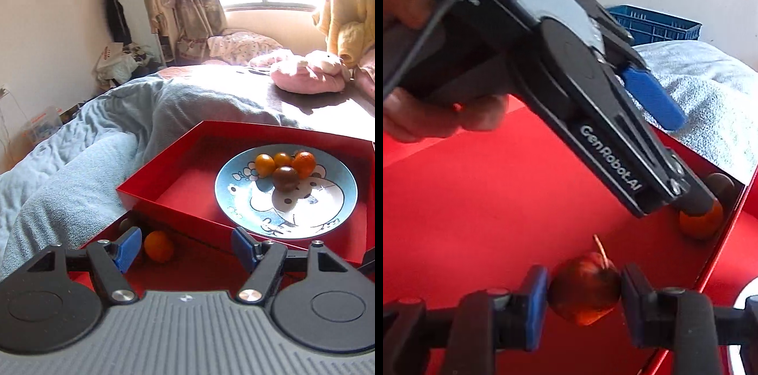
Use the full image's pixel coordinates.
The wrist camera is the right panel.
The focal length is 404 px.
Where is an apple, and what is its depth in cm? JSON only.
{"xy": [585, 288], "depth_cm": 13.6}
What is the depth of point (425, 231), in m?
0.279
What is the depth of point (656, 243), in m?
0.324
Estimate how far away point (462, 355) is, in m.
0.068
